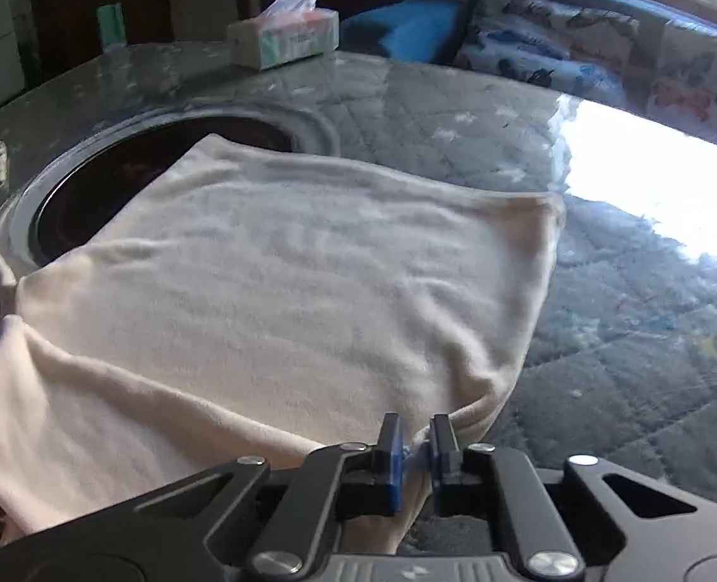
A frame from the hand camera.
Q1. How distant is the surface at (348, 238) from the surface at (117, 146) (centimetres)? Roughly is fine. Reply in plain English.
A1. The distance from the surface at (117, 146) to the surface at (348, 238) is 30 cm.

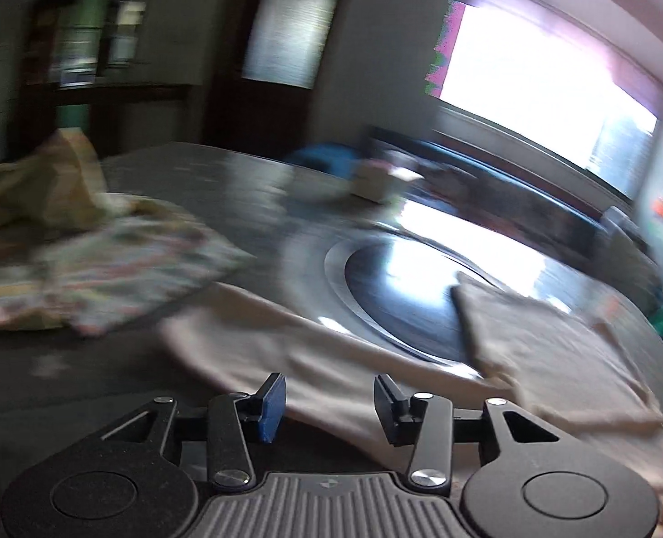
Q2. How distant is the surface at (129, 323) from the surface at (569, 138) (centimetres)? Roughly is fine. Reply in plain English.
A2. The distance from the surface at (569, 138) to the surface at (129, 323) is 327 cm.

